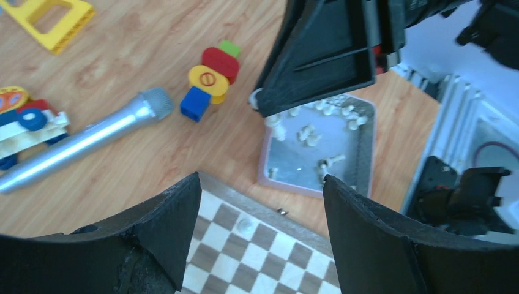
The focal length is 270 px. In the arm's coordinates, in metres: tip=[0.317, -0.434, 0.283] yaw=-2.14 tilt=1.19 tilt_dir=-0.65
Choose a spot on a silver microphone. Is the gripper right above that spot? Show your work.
Silver microphone: pixel (85, 138)
Where the gripper would land: (226, 209)
Gap right in the image ≈ -0.191 m
Gap up in the image ≈ 0.085 m
Image right, in the arm's axes = (cos(yaw), sin(yaw)) = (cos(-2.14), sin(-2.14)) = (-0.539, -0.842)
Image up, in the arm's axes = (-sin(yaw), cos(yaw)) = (0.842, -0.539)
Move = gap right · image right + gap up · image up = -0.191 · (-0.539, -0.842) + 0.085 · (0.842, -0.539) = (0.175, 0.115) m
New position = tip + move = (0.317, -0.434) + (0.175, 0.115) = (0.492, -0.319) m
Length of the move = √(0.175² + 0.115²) = 0.209 m
Lined up (within 0.02 m)? 0.209 ≥ 0.02, so no
